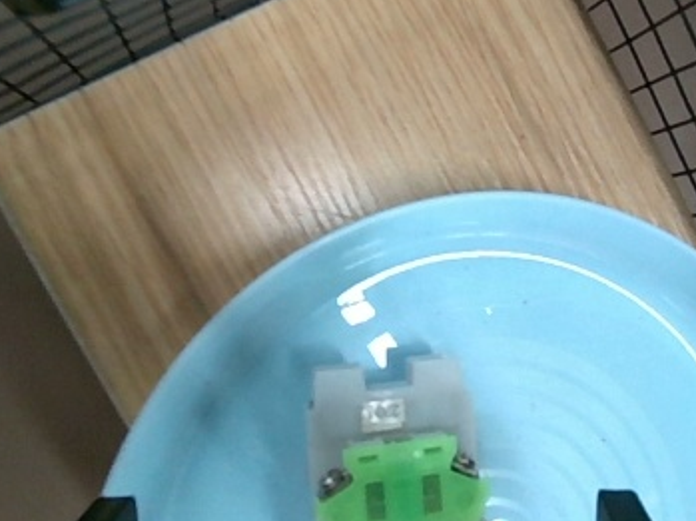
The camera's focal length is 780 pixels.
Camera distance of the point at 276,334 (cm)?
I'd say 18.1 cm.
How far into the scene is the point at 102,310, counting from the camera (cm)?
Close to 18.5 cm.
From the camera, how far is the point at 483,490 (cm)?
Looks like 16.9 cm.
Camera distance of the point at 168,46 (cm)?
About 20.1 cm from the camera.
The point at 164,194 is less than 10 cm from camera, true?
no
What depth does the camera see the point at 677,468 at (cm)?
Approximately 20.2 cm.
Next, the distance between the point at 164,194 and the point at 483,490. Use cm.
They're about 9.9 cm apart.
